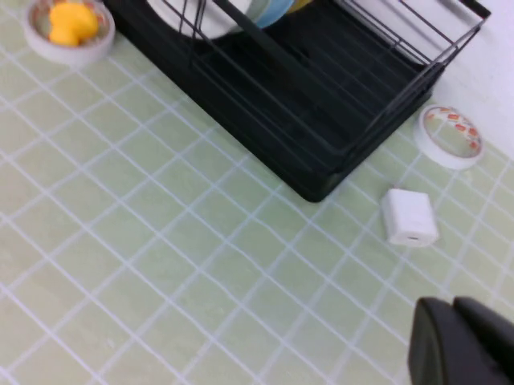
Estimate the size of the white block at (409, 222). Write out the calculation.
True span ≈ 5.9 cm
Edges: (403, 190), (415, 246)
Span in pixels = √((415 − 403)² + (246 − 190)²) = 57 px
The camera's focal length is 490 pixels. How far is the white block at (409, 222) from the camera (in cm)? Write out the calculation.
Depth = focal length × true span ÷ span in pixels = 490 × 5.9 ÷ 57 = 50.7 cm
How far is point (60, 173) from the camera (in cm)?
44.3
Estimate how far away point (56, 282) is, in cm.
38.9
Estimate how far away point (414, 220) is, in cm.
49.8
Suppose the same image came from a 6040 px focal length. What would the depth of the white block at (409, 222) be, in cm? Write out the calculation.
Depth = focal length × true span ÷ span in pixels = 6040 × 5.9 ÷ 57 = 625.2 cm
